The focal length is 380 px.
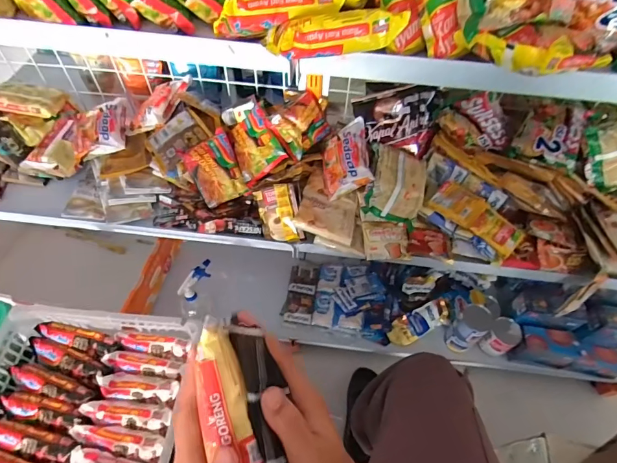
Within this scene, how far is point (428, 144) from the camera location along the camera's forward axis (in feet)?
2.623

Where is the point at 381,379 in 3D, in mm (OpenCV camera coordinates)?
(138, 281, 717)

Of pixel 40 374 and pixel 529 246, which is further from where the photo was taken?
pixel 529 246

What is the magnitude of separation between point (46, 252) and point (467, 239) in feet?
3.777

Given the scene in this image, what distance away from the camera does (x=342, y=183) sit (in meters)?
0.733

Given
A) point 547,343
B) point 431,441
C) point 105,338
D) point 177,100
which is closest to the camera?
point 431,441

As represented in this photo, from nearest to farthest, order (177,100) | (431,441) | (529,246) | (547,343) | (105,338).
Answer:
(431,441), (105,338), (529,246), (177,100), (547,343)

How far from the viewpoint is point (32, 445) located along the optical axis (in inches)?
21.31

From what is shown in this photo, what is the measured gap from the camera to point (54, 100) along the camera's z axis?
87.1 cm

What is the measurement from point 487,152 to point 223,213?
534 mm

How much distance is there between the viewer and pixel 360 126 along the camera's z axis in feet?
2.485

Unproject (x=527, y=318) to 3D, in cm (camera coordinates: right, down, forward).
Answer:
(54.8, 21.8, 94.6)

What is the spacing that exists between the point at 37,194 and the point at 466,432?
940 millimetres

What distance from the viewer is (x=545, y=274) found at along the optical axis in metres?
0.718

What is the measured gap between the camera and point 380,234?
718mm

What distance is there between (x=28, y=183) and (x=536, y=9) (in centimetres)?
95.5

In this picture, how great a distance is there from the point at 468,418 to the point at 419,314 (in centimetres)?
49.0

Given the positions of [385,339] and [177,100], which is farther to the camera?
[385,339]

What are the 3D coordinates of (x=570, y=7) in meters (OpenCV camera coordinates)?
(0.287, -0.245, 0.414)

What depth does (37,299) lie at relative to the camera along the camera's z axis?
111.6 cm

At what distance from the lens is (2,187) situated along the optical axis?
81.8cm

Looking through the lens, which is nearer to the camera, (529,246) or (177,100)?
(529,246)

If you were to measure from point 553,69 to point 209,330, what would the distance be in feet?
1.323
